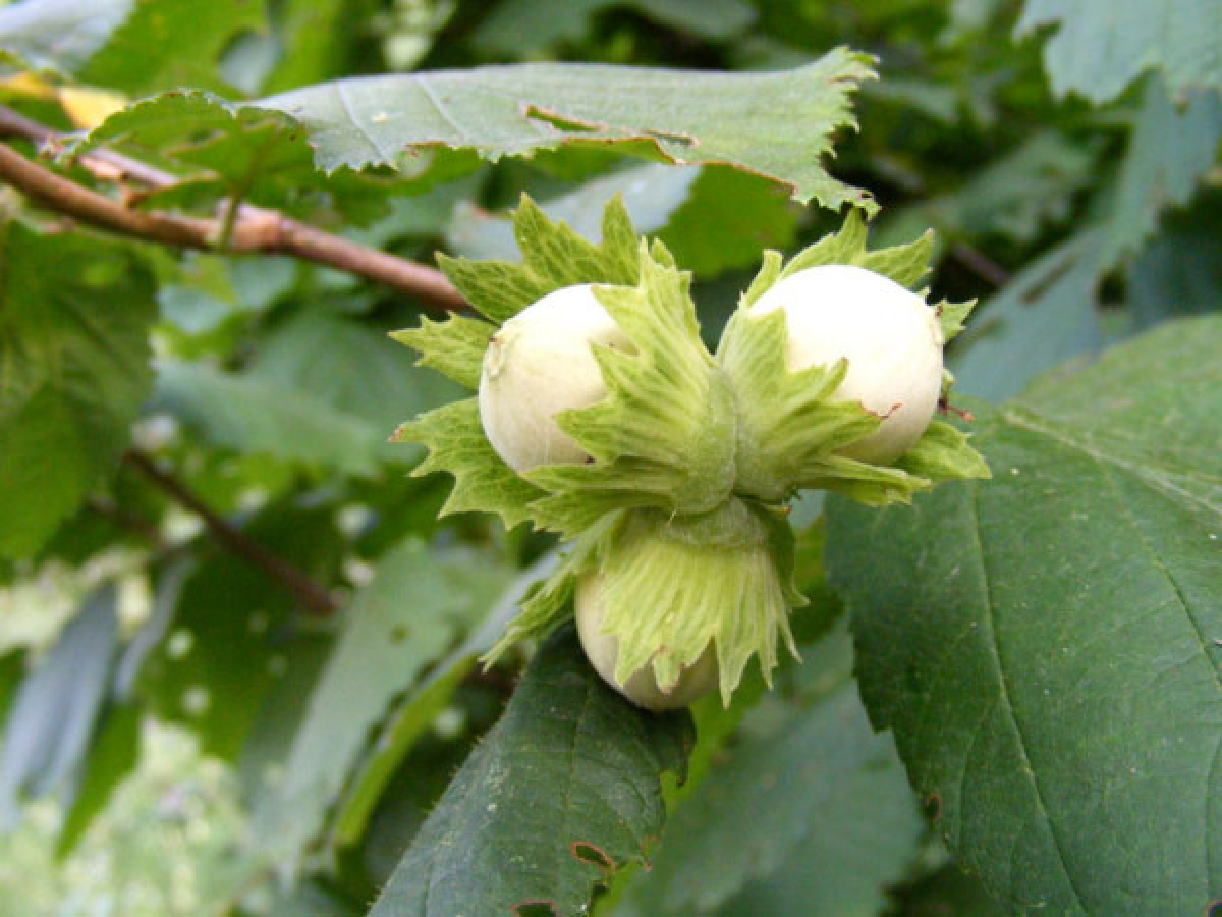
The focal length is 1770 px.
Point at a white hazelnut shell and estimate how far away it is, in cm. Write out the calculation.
Location: (868, 347)
Edges: (805, 270), (925, 426)
Apparent span = √((925 − 805)² + (426 − 270)²) = 197 px
True span ≈ 1.6 cm
Depth = focal length × true span / apparent span = 1770 × 1.6 / 197 = 14.4 cm
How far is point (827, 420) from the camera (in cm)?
14.3
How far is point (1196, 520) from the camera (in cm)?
16.1
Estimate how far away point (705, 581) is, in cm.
15.0
